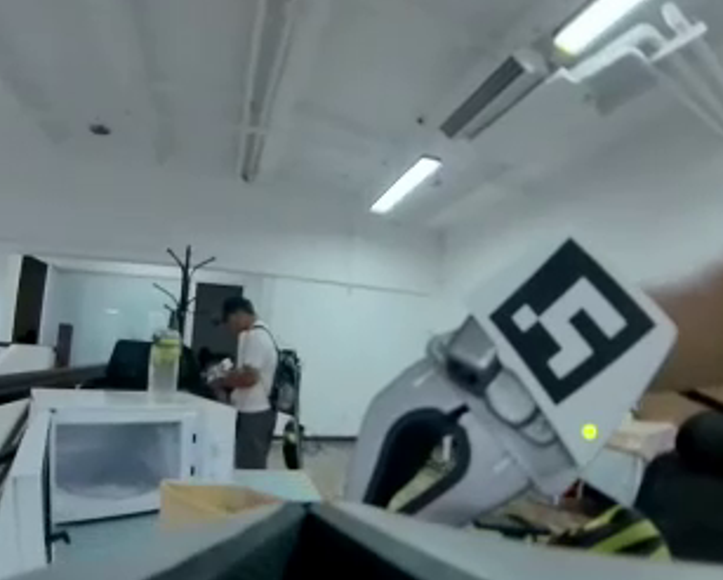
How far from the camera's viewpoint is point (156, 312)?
513.3cm

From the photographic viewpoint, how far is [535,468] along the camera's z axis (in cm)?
15.5

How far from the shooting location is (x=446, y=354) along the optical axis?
17.9 centimetres

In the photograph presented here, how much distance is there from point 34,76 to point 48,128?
1034mm

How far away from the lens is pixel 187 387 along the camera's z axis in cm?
123.5

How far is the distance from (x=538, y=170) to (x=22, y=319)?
7.14 metres

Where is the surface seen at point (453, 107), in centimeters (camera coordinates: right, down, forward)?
(89.2, -169.1, 322.8)

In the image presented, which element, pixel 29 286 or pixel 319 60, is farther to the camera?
pixel 29 286

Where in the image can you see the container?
(203,501)

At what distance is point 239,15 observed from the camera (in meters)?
2.41

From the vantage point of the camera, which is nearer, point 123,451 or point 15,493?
point 15,493

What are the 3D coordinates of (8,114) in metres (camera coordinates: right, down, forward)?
(-4.025, -2.287, 2.765)

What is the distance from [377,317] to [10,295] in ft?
17.48

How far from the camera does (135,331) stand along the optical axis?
16.265 ft

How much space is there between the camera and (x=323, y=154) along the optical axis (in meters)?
4.36

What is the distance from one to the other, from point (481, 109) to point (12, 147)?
18.963ft

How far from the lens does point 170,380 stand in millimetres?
761

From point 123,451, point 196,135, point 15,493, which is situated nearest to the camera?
point 15,493

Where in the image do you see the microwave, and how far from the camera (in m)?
[109,453], 0.678 m
